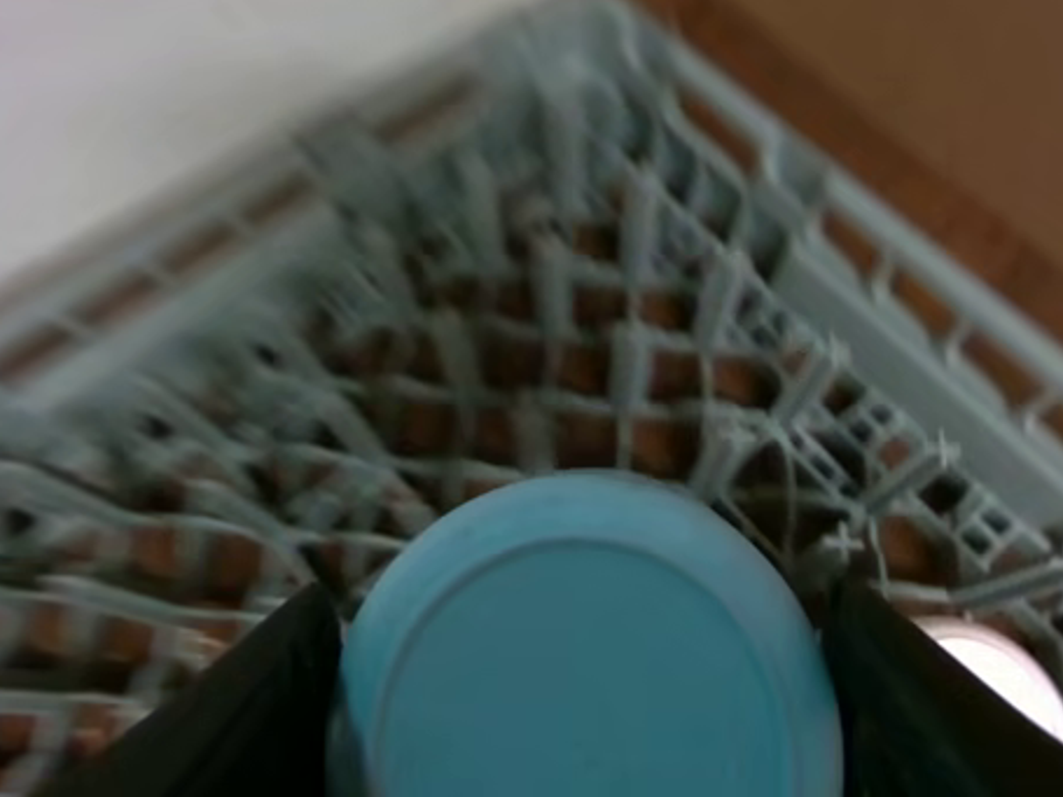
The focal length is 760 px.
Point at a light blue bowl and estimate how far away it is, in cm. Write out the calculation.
Pixel: (585, 655)
Opposite edges: (349, 634), (814, 634)
Size in the image = 814 - 349 = 465 px
Physical size ≈ 4.9 cm
Depth = focal length * physical size / size in the image = 760 * 4.9 / 465 = 8.0 cm
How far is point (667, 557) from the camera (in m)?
0.077
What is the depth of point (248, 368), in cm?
37.5
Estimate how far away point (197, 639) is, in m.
0.333
